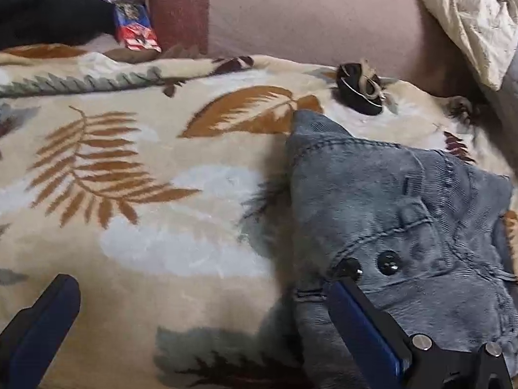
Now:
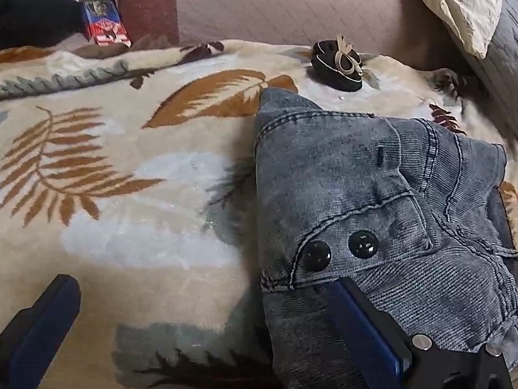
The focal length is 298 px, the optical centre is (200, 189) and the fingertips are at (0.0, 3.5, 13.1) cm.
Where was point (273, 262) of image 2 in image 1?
[307, 274]
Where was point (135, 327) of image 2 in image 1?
[175, 330]
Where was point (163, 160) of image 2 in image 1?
[199, 172]
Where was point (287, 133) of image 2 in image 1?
[323, 158]
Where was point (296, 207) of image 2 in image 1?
[332, 226]
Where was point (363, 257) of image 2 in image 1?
[388, 273]
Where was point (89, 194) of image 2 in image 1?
[127, 199]
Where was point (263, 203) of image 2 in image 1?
[300, 220]
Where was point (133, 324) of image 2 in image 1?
[173, 327]
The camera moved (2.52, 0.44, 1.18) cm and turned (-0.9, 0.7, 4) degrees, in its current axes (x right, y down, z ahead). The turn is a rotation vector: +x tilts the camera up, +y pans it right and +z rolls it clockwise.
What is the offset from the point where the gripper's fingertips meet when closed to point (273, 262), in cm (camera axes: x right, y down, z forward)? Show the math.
In image 1: (307, 274)
Lens distortion: too large to triangulate
Depth by eye ≈ 14.5 cm
Right of the camera ≈ 3.7 cm
Down from the camera ≈ 3.7 cm
From the fingertips = (right, down, depth) − fingertips = (3.7, 3.7, 14.5) − (0.0, 3.5, 13.1) = (3.7, 0.2, 1.4) cm
Is that point where the fingertips would close? maybe
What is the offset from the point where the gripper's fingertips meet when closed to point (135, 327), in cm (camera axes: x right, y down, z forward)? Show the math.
In image 1: (175, 330)
Lens distortion: too large to triangulate
Depth by eye ≈ 15.2 cm
Right of the camera ≈ -3.7 cm
Down from the camera ≈ 7.7 cm
From the fingertips = (right, down, depth) − fingertips = (-3.7, 7.7, 15.2) − (0.0, 3.5, 13.1) = (-3.7, 4.2, 2.1) cm
Is that point where the fingertips would close? no
